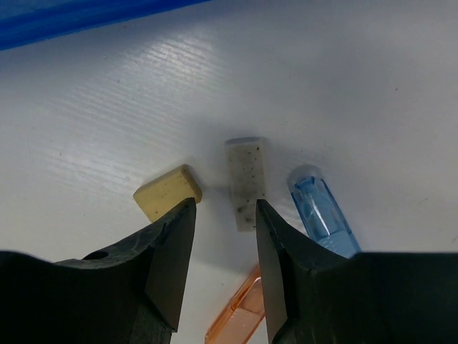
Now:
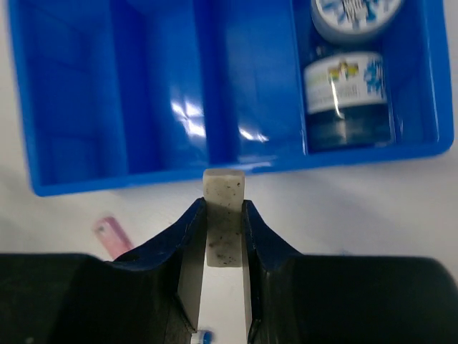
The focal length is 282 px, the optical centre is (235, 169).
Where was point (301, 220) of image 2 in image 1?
[239, 119]
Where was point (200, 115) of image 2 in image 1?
out of view
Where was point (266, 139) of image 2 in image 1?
out of view
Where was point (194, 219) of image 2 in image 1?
on the gripper
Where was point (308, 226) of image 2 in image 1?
[253, 128]
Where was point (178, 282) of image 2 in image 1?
on the gripper
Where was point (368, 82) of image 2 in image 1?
out of view
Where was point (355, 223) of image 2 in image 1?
[334, 112]
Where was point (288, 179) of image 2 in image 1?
[206, 38]
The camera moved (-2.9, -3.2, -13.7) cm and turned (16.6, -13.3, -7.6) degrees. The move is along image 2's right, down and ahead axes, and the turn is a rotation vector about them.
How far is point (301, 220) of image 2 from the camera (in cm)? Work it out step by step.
Same point in image 1: (239, 119)
Lens distortion: small
Corrected for the turn = (239, 119) rotated by (-16.6, 13.3, 7.6) degrees = (307, 207)
Parallax in y = 207 - 220 = -13 px
Pixels from centre = 207 - 169 = 38 px
Depth = (focal length · move down - pixels from centre · move ahead) / parallax = (282 · (-3.2) - 38 · (-13.7)) / (-13) = (-902.4 - (-520.6)) / (-13) = -381.8 / (-13) = 29.4 cm
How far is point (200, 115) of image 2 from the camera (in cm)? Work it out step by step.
Same point in image 1: out of view, so can't triangulate
Depth ≈ 30.1 cm
